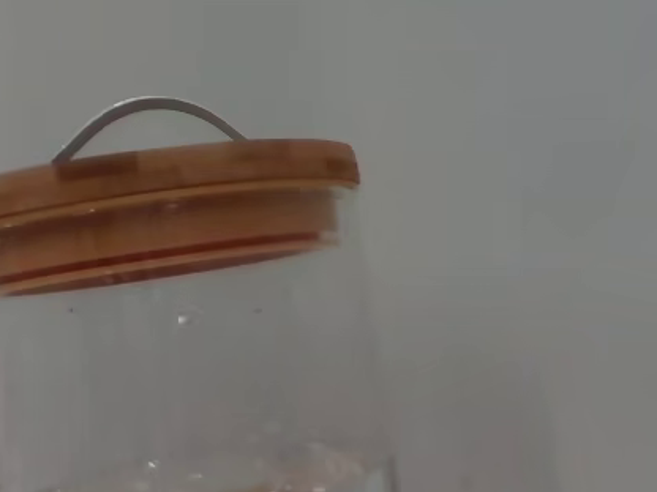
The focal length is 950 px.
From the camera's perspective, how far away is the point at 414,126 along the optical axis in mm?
501

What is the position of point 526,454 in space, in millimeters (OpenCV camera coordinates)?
(100, 106, 488)

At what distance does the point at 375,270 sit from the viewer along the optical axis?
0.524m

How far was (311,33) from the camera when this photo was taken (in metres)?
0.488

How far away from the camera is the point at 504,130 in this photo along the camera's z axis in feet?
1.537

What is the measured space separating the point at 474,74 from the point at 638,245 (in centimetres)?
11.5

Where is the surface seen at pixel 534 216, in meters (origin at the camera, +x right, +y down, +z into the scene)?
(0.100, -0.014, 0.465)

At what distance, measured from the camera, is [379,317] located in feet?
1.713

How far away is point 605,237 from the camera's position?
0.444 m

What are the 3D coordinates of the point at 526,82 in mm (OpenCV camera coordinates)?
(94, -78, 457)

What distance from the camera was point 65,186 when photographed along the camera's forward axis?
282 mm

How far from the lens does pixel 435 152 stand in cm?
49.5

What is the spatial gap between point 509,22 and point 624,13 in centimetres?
5.7

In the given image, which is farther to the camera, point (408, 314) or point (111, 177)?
point (408, 314)

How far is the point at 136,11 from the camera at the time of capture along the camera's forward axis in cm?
47.8

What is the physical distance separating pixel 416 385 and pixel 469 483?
57 millimetres

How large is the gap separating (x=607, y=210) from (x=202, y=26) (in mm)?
218

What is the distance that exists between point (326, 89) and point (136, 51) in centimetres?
9.8

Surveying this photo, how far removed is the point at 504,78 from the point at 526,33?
23 mm
